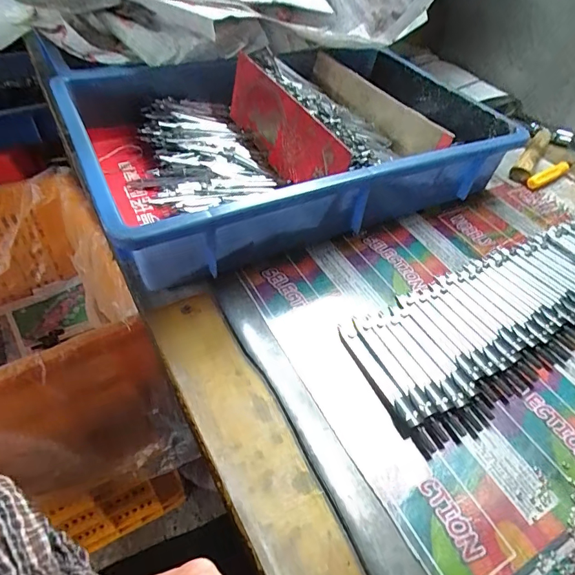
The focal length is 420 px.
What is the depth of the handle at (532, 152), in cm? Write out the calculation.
Edge pixels: (548, 129), (514, 181)
Real size ≈ 8.3 cm
Size in pixels = sqrt((548 - 514)^2 + (181 - 129)^2) = 62 px
Depth = focal length * real size / size in pixels = 420 * 8.3 / 62 = 56.2 cm
